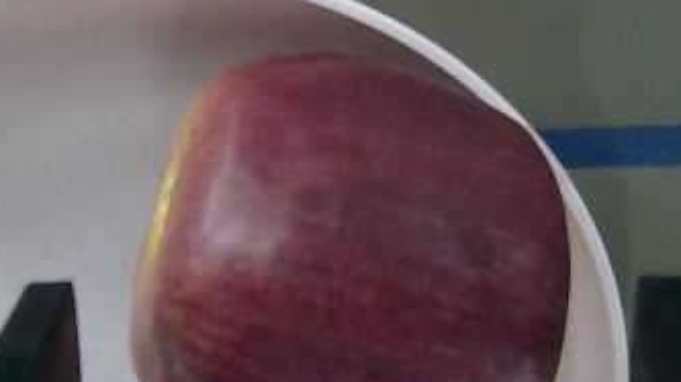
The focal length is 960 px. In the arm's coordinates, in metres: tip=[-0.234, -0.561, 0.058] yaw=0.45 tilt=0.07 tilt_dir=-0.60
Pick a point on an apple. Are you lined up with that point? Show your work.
Apple: pixel (352, 295)
Going straight down, the gripper lands at: (353, 307)
Offset right in the image: about -0.001 m
Offset up in the image: about 0.012 m
Image right, in the arm's axes = (cos(yaw), sin(yaw)) = (cos(0.45), sin(0.45)) = (0.900, 0.435)
Image up, in the arm's axes = (-sin(yaw), cos(yaw)) = (-0.435, 0.900)
Move = offset right * image right + offset up * image up = -0.001 * (0.900, 0.435) + 0.012 * (-0.435, 0.900) = (-0.006, 0.010) m
Target = tip + move = (-0.234, -0.561) + (-0.006, 0.010) = (-0.240, -0.551) m
Length of the move = sqrt((-0.006)^2 + 0.010^2) = 0.012 m
Lined up (within 0.02 m)? 0.012 < 0.02, so yes
